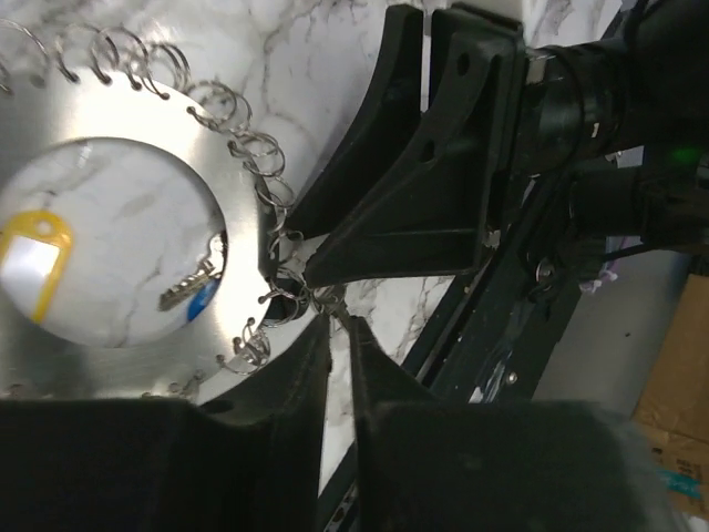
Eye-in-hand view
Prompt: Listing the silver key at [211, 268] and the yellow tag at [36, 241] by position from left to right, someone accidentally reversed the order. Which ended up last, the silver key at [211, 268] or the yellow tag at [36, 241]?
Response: the yellow tag

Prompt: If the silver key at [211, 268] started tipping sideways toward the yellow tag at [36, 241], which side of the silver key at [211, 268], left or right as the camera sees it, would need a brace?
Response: left

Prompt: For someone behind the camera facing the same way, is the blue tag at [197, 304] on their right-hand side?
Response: no

